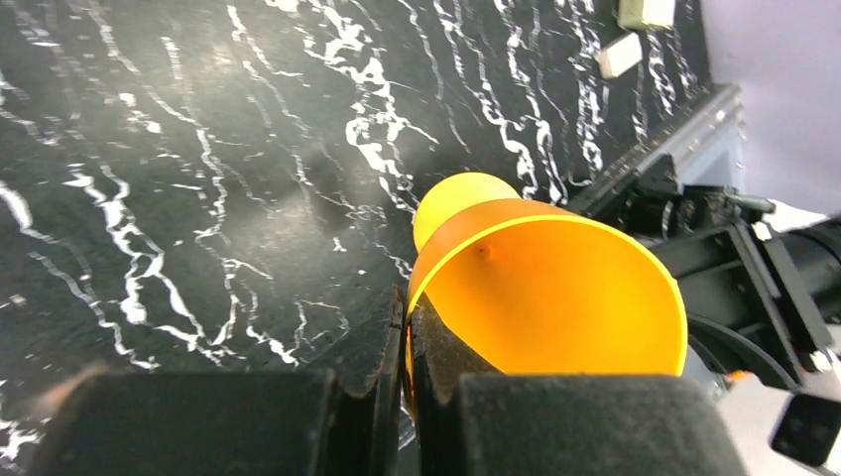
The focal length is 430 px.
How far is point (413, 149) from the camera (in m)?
0.396
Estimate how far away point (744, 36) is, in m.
0.597
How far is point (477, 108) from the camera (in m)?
0.423
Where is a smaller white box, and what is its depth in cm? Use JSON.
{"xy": [620, 57], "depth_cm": 49.4}
